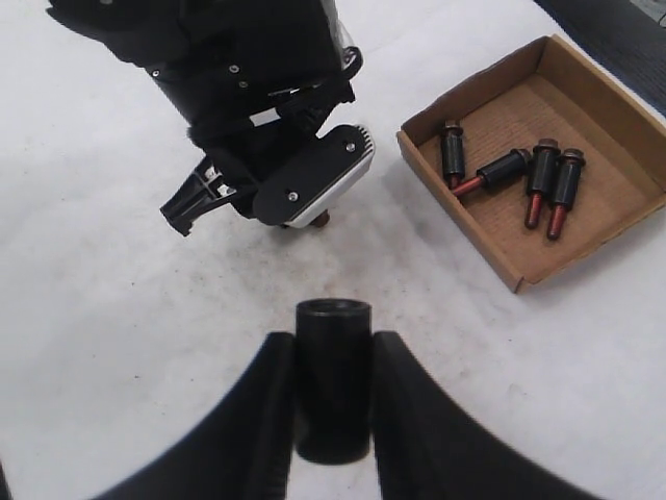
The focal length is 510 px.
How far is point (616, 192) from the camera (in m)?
0.40
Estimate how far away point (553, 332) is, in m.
0.37
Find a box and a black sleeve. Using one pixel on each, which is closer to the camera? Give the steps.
Box: pixel (458, 214), depth ≈ 38.3 cm
Black sleeve: pixel (334, 380), depth ≈ 10.9 cm
Compare the depths: 10.9 < 38.3
Answer: black sleeve
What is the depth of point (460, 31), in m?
0.48
